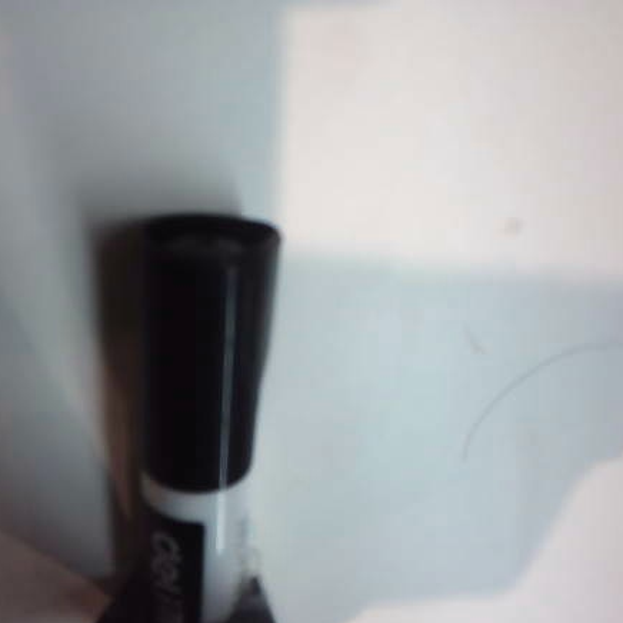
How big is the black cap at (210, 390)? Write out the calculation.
Physical span ≈ 3.3 cm
Edges: (210, 489), (212, 215)
Span in pixels = √((212 − 210)² + (489 − 215)²) = 274 px
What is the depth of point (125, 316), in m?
0.083
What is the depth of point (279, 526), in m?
0.108
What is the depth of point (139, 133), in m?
0.073
